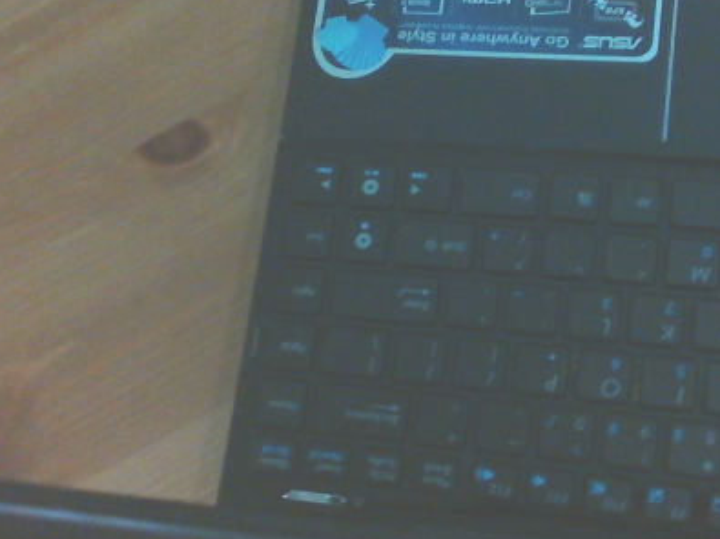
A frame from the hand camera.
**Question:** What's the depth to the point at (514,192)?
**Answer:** 0.329 meters

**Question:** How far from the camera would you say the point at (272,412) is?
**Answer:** 0.336 meters

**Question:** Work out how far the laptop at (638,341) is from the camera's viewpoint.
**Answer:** 0.313 meters

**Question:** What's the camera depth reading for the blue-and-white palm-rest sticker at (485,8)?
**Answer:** 0.342 meters

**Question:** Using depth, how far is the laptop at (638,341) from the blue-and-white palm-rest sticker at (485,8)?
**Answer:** 0.114 meters

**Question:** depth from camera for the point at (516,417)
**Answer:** 0.318 meters

